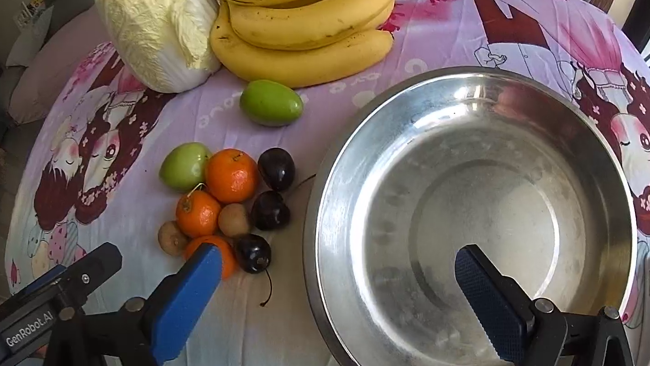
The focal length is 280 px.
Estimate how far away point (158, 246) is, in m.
0.199
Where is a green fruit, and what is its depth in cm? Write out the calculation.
Pixel: (269, 103)
Opposite edges: (262, 124), (280, 83)
Apparent span = sqrt((280 - 262)^2 + (124 - 83)^2) = 45 px
Physical span ≈ 3.6 cm
Depth = focal length * physical span / apparent span = 280 * 3.6 / 45 = 22.4 cm
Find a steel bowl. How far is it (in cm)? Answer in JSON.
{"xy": [459, 156], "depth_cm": 19.3}
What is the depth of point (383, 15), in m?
0.250
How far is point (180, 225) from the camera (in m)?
0.183
